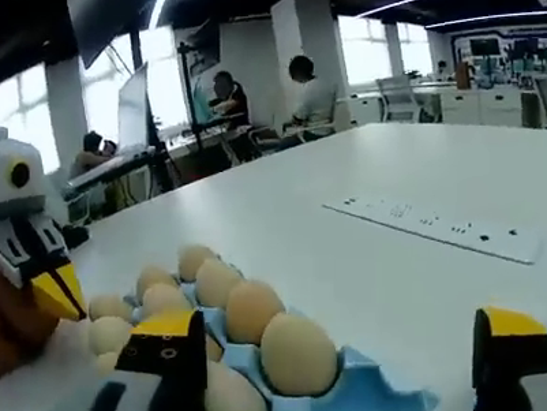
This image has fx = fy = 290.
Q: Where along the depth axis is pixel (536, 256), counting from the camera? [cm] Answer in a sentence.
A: The z-distance from the camera to pixel (536, 256) is 17.0 cm.
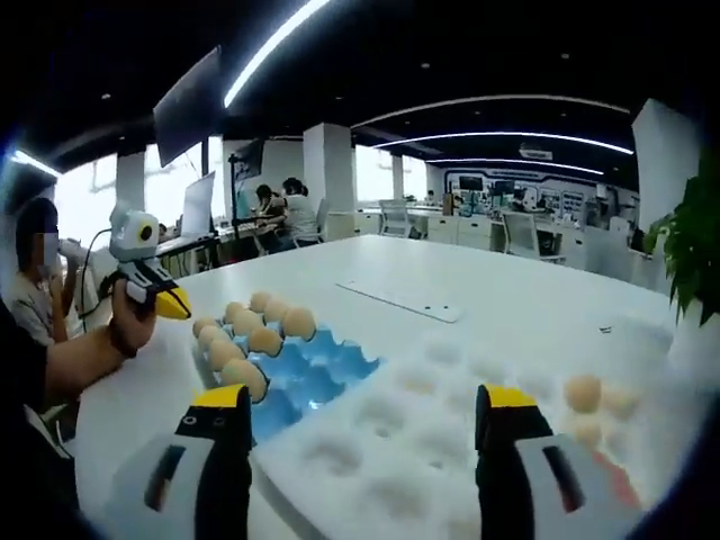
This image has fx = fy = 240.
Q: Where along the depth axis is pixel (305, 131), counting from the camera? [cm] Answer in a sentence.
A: The z-distance from the camera to pixel (305, 131) is 410.7 cm.
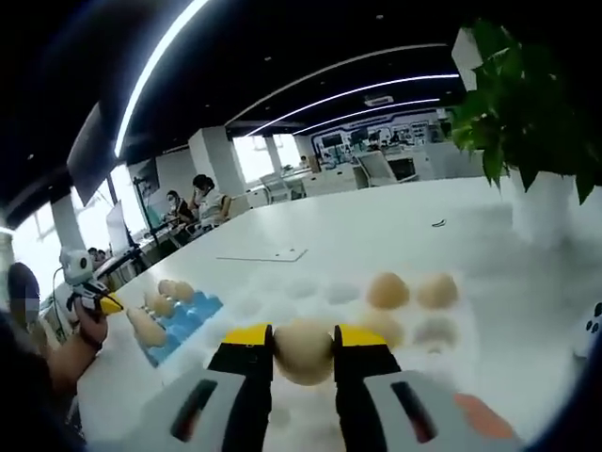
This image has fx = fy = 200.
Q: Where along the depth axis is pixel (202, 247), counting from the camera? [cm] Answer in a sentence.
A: The z-distance from the camera to pixel (202, 247) is 73.2 cm.
